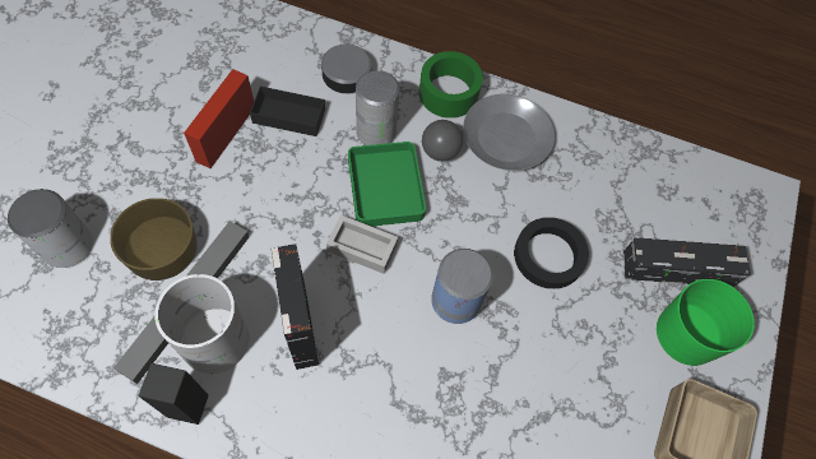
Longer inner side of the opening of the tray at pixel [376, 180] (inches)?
5.0 inches
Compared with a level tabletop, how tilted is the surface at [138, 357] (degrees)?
1°
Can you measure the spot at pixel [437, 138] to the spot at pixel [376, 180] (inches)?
4.7 inches
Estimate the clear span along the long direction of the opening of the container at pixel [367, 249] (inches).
3.1 inches
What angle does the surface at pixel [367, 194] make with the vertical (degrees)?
90°
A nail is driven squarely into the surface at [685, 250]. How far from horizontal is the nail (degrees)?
90°
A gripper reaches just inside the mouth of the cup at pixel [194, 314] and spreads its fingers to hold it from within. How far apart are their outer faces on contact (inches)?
3.5 inches
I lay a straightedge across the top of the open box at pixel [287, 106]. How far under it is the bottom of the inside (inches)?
1.1 inches
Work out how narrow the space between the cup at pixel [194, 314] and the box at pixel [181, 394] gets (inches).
1.1 inches
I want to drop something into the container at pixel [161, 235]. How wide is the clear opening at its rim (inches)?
4.2 inches
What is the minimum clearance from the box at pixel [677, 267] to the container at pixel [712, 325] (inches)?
1.2 inches
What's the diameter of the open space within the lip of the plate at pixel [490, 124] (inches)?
5.9 inches
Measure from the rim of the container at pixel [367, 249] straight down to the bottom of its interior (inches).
0.8 inches
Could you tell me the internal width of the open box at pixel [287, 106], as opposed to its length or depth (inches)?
2.1 inches
